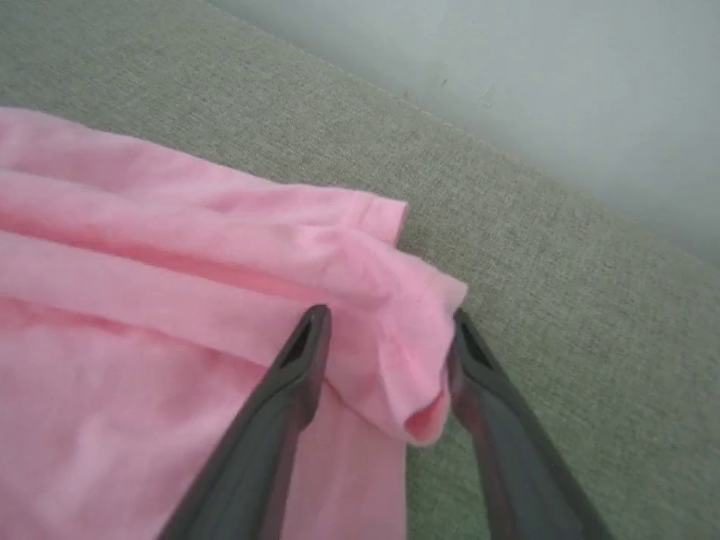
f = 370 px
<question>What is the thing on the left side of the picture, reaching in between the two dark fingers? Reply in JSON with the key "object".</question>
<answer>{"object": "pink cloth"}</answer>
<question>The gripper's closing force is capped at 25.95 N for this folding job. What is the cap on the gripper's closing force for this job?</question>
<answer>The closing force is capped at 25.95 N.</answer>
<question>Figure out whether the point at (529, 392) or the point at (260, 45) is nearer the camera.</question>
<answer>It's the point at (529, 392).</answer>
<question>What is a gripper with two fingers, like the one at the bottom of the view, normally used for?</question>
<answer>It is normally used for grasping, holding and moving objects.</answer>
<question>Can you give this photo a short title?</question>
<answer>Gripper Pinching Pink Fabric</answer>
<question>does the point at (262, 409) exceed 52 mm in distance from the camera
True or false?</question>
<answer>True</answer>
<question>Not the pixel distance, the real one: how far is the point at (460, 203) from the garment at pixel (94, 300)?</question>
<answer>Approximately 127 mm.</answer>
